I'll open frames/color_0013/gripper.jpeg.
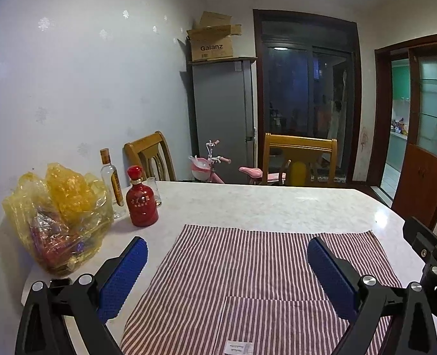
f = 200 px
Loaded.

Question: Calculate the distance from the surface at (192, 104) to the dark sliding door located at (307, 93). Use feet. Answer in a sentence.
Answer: The distance separating the surface at (192, 104) and the dark sliding door located at (307, 93) is roughly 5.1 feet.

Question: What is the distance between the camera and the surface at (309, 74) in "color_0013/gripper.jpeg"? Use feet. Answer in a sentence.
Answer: From where the picture was taken, the surface at (309, 74) in "color_0013/gripper.jpeg" is about 7.3 feet away.

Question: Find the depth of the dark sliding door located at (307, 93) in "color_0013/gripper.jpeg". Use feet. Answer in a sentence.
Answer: The distance between the lens and the dark sliding door located at (307, 93) in "color_0013/gripper.jpeg" is 7.7 feet.

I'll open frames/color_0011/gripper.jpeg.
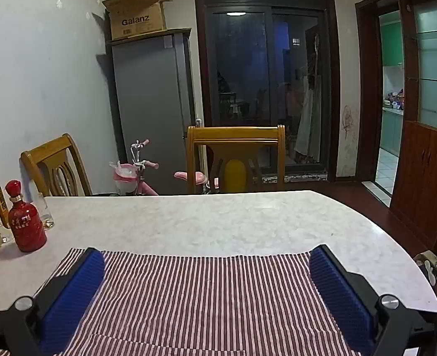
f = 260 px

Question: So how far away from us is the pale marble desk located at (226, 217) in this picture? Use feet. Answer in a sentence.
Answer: Measured from the camera, the pale marble desk located at (226, 217) is 2.3 feet away.

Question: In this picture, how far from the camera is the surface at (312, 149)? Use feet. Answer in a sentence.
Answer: The estimated depth of the surface at (312, 149) from the camera is 9.8 feet.

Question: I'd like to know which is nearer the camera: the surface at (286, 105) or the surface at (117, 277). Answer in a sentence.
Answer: The surface at (286, 105) and the surface at (117, 277) differ in depth, and the closer of them is the surface at (117, 277).

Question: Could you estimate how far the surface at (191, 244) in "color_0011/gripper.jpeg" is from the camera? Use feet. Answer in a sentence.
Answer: The scene depth at the surface at (191, 244) in "color_0011/gripper.jpeg" is 1.9 feet.

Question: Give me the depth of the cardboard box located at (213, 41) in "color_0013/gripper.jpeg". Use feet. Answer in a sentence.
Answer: Measured from the camera, the cardboard box located at (213, 41) in "color_0013/gripper.jpeg" is 5.2 feet away.

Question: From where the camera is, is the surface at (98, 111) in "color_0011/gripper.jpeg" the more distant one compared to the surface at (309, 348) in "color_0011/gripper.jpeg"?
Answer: yes

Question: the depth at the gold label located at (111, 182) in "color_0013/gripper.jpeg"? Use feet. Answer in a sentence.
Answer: The z-distance from the camera to the gold label located at (111, 182) in "color_0013/gripper.jpeg" is 2.0 feet.

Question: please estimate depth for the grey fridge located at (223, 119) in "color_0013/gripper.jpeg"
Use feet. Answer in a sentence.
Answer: From the lens, the grey fridge located at (223, 119) in "color_0013/gripper.jpeg" is about 6.1 feet away.

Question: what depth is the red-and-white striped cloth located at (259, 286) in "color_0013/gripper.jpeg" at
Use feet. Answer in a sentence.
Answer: Looking through the camera, the red-and-white striped cloth located at (259, 286) in "color_0013/gripper.jpeg" is about 1.2 feet away.

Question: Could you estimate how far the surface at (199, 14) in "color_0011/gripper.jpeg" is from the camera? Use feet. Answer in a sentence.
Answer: Relative to the camera, the surface at (199, 14) in "color_0011/gripper.jpeg" sits at a depth of 7.2 feet.

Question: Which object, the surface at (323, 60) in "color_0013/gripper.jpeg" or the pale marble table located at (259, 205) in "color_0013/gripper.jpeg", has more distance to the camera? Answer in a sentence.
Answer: Between the surface at (323, 60) in "color_0013/gripper.jpeg" and the pale marble table located at (259, 205) in "color_0013/gripper.jpeg", the one lying at greater depth is the surface at (323, 60) in "color_0013/gripper.jpeg".

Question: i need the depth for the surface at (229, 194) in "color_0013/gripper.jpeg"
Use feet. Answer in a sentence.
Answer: The z-distance from the camera to the surface at (229, 194) in "color_0013/gripper.jpeg" is 2.6 feet.

